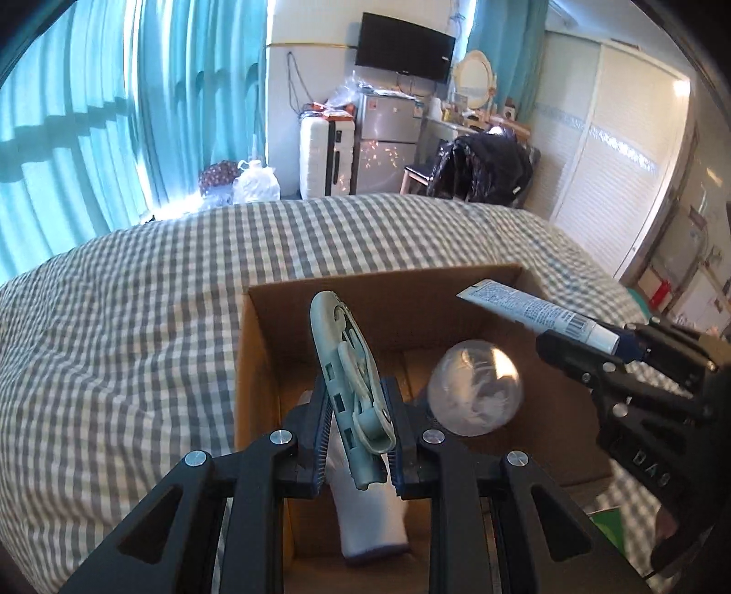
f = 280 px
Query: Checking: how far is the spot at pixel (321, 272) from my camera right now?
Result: around 1.0 feet
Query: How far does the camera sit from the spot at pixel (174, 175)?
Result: around 5.1 feet
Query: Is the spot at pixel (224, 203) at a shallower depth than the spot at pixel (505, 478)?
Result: no
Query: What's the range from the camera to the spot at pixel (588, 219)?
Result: around 5.2 feet
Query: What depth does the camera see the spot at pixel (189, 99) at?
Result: around 4.0 feet
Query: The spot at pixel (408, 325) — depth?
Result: around 0.8 feet
